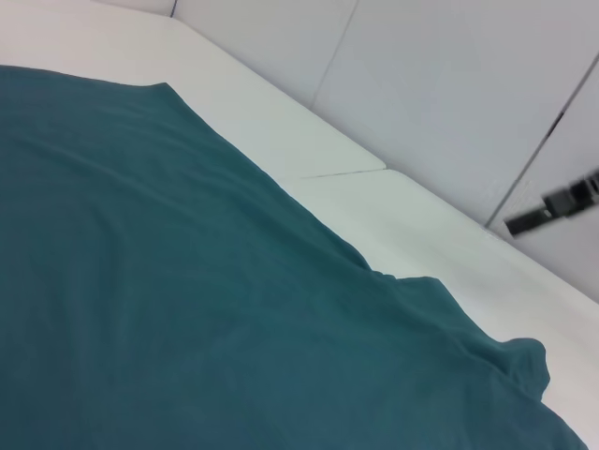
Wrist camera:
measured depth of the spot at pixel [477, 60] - 85.1 cm
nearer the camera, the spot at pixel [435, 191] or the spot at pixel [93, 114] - the spot at pixel [93, 114]
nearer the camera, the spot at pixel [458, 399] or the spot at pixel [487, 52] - the spot at pixel [458, 399]
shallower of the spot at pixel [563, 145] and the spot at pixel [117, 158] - the spot at pixel [117, 158]
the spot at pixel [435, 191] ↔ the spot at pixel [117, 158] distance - 53.7 cm
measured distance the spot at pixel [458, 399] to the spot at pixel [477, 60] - 56.6 cm
